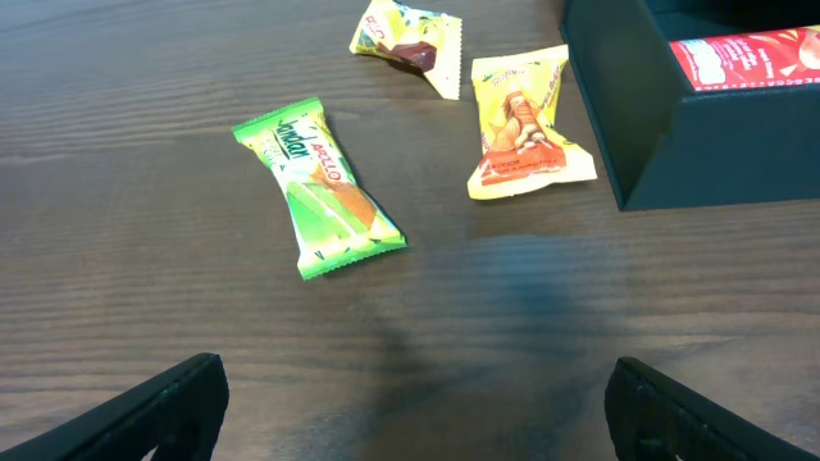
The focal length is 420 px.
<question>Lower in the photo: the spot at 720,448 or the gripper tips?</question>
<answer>The spot at 720,448</answer>
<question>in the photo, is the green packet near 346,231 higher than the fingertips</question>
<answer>Yes</answer>
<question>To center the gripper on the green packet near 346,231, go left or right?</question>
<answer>Left</answer>
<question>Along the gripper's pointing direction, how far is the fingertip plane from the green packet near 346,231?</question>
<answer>0.120 metres</answer>
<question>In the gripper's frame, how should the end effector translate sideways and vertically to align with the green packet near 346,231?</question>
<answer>Left: 0.033 metres; down: 0.021 metres</answer>
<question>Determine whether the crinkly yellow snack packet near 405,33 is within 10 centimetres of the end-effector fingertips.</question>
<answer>No</answer>
